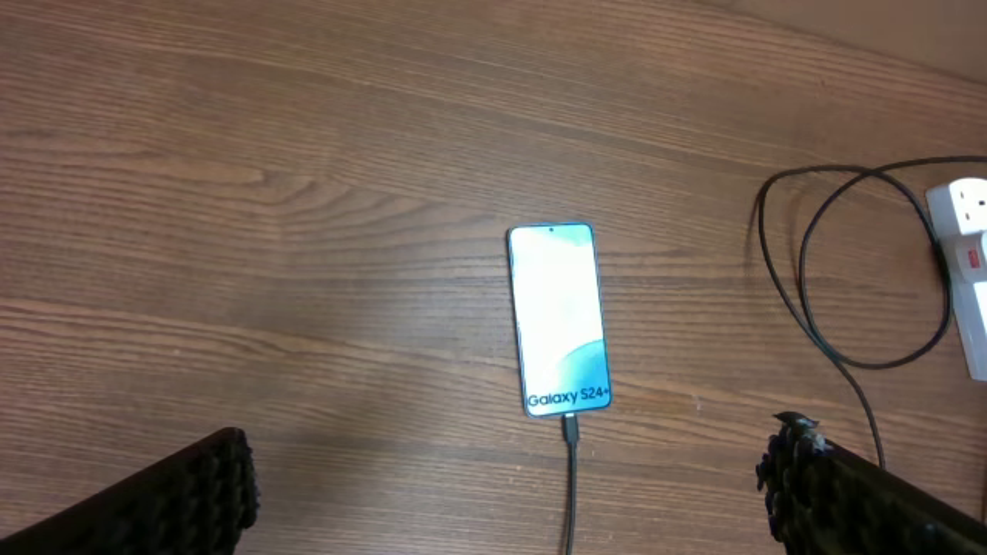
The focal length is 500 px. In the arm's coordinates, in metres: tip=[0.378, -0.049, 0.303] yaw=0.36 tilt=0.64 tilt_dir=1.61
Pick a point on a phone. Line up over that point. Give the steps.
Phone: pixel (552, 247)
Where the gripper would land: (401, 375)
Error right in the image ≈ 0.120 m
Error up in the image ≈ 0.106 m
Image right, in the arm's axes = (cos(yaw), sin(yaw)) = (cos(0.36), sin(0.36)) = (0.936, 0.352)
Image up, in the arm's axes = (-sin(yaw), cos(yaw)) = (-0.352, 0.936)
Move = error right · image right + error up · image up = 0.120 · (0.936, 0.352) + 0.106 · (-0.352, 0.936) = (0.075, 0.141) m
New position = tip + move = (0.378, -0.049) + (0.075, 0.141) = (0.453, 0.092) m
Distance to move = √(0.075² + 0.141²) = 0.160 m
Lined up already (within 0.02 m)? 0.160 ≥ 0.02, so no
